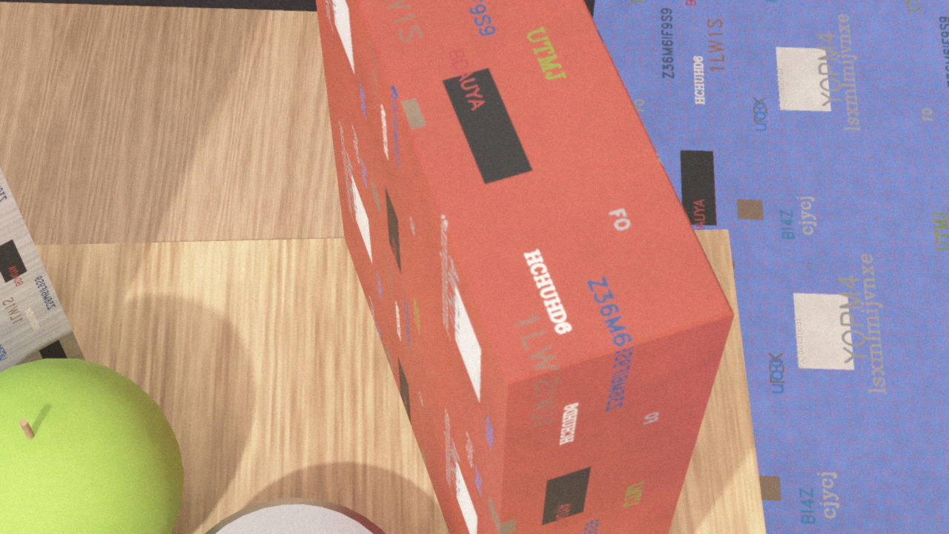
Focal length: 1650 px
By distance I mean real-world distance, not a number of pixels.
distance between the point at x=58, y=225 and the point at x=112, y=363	0.07 m
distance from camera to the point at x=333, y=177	0.67 m
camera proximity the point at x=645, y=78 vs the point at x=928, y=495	The point at x=928, y=495
